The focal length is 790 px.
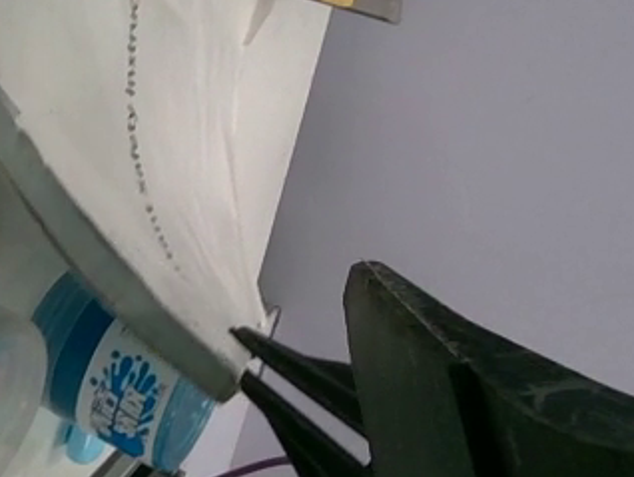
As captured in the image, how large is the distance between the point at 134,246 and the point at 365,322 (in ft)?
0.214

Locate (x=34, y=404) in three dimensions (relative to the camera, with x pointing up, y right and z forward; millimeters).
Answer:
(-47, -79, 214)

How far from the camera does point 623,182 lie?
615 mm

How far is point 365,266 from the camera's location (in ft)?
0.462

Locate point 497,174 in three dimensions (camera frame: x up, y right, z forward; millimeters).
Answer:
(51, 137, 638)

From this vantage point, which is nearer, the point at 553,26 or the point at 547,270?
the point at 553,26

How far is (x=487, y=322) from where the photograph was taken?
2.255 feet

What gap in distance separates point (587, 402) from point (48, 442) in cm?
33.2

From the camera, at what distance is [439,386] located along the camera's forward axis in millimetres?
98

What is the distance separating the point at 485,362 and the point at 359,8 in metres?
0.364

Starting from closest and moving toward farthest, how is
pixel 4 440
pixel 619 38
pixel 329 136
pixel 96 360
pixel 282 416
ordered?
pixel 4 440 < pixel 282 416 < pixel 96 360 < pixel 619 38 < pixel 329 136

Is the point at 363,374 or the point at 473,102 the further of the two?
the point at 473,102

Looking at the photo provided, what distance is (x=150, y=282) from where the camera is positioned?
0.561 ft

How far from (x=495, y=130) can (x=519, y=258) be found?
0.106m

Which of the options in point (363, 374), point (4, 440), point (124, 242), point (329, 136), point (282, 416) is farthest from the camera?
point (329, 136)

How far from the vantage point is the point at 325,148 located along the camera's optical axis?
66.6 cm

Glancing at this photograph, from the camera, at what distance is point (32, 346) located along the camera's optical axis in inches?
8.03

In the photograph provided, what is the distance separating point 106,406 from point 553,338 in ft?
1.518

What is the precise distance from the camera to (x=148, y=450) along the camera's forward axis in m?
0.299

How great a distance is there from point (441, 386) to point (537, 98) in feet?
1.791

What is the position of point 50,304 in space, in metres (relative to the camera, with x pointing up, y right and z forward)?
(-0.027, -0.107, 0.306)

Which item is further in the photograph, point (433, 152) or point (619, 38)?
point (433, 152)

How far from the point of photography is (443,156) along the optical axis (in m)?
0.644
